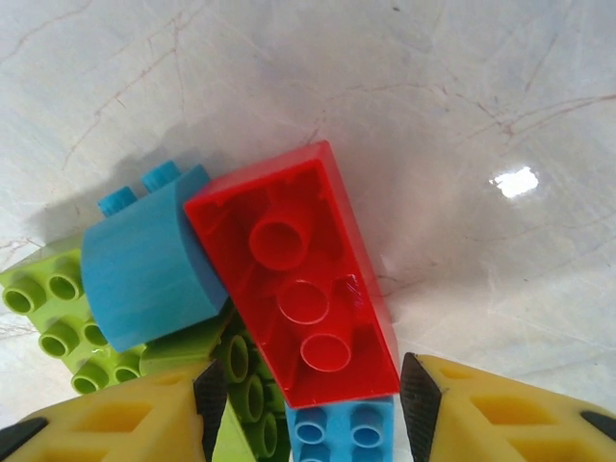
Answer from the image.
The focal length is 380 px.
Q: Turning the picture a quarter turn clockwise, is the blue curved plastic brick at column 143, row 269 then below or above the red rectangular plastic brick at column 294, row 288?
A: above
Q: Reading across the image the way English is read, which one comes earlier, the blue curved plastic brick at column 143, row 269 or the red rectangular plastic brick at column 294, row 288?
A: the blue curved plastic brick
